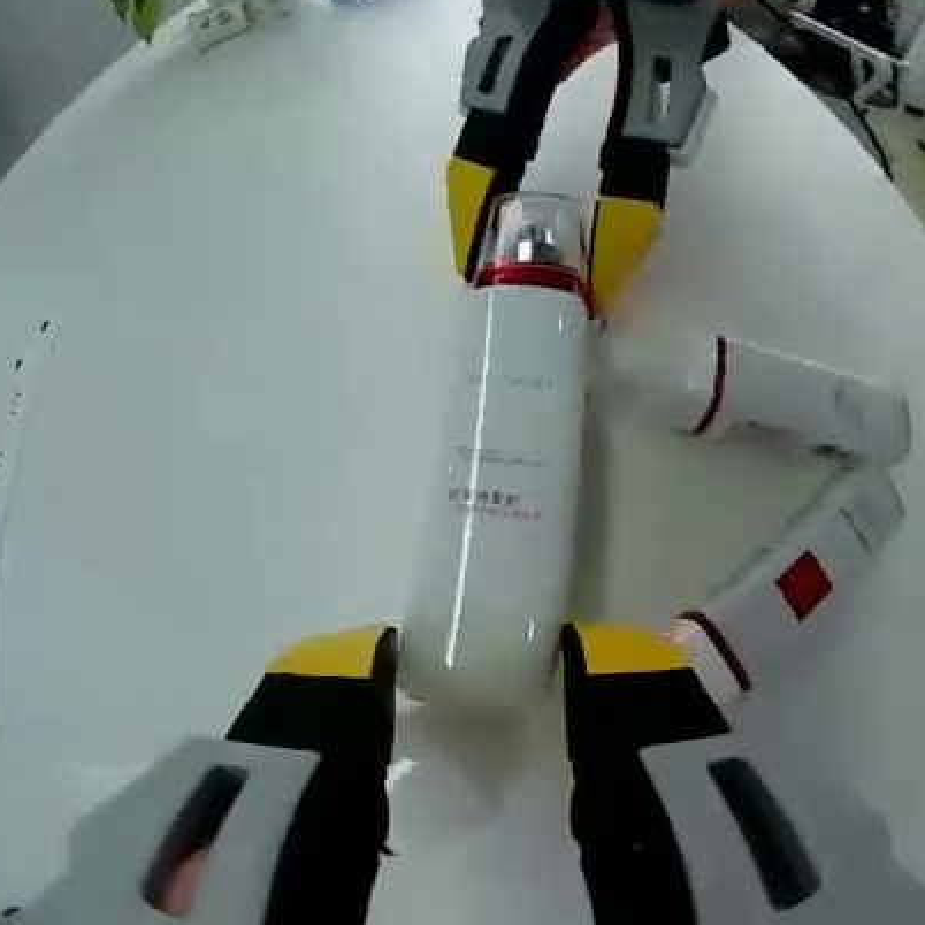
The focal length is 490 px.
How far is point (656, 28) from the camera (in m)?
0.126
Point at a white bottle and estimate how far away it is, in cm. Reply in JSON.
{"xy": [486, 606], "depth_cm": 10.4}
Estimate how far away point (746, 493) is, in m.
0.147
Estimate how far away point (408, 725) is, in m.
0.127
